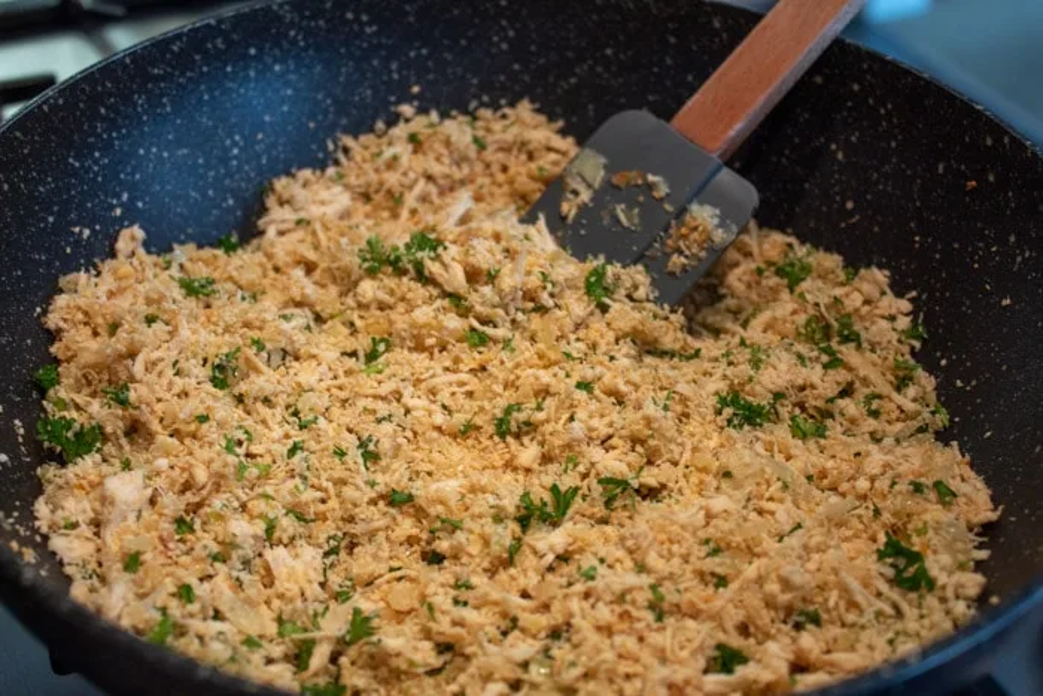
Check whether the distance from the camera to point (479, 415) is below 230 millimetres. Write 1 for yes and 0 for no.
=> 0
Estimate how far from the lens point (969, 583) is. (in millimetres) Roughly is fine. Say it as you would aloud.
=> Four hundred eleven millimetres
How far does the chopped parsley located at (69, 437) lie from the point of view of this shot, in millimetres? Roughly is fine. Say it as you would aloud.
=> Four hundred forty-nine millimetres
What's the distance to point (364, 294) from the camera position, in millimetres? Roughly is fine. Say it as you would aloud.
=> Four hundred ninety-five millimetres
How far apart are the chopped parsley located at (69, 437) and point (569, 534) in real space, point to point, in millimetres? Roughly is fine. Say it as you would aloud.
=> One hundred forty-eight millimetres
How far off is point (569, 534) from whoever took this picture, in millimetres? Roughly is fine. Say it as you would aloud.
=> Four hundred twenty-five millimetres
